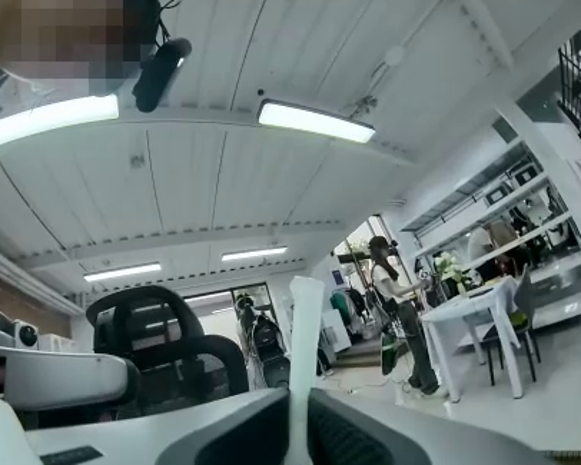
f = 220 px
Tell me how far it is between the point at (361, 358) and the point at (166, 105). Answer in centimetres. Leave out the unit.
390.4
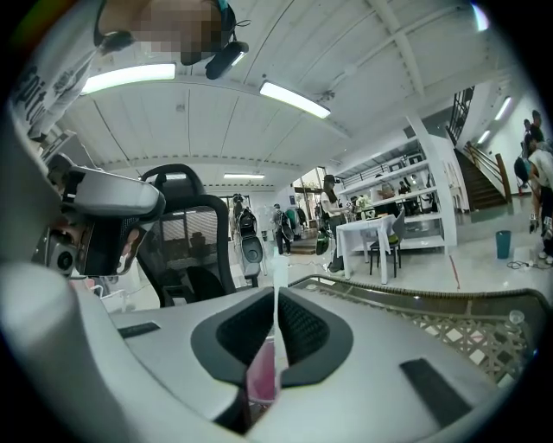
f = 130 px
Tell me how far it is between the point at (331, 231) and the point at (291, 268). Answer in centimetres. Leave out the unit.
107.5
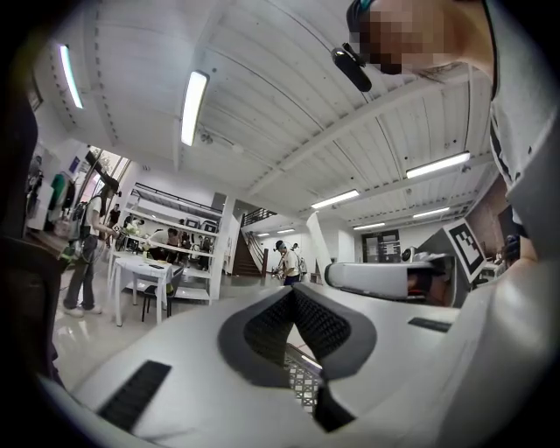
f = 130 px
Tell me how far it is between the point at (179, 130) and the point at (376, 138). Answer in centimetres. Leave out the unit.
281.7
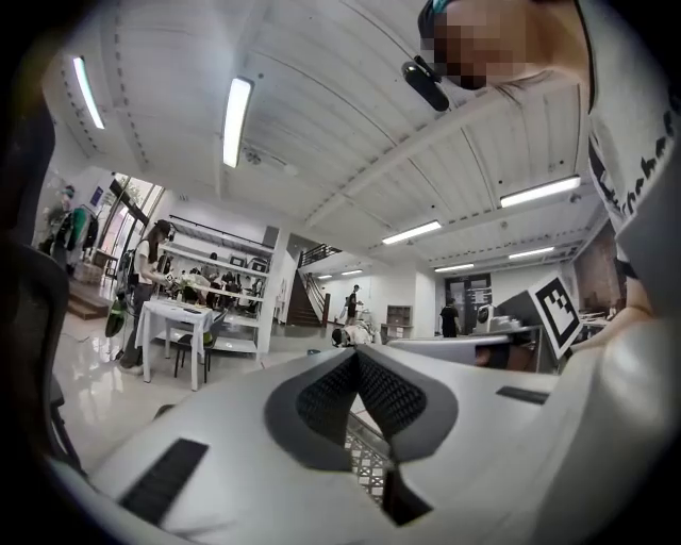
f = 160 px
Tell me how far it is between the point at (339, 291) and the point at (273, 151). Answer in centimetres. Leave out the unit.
425.8
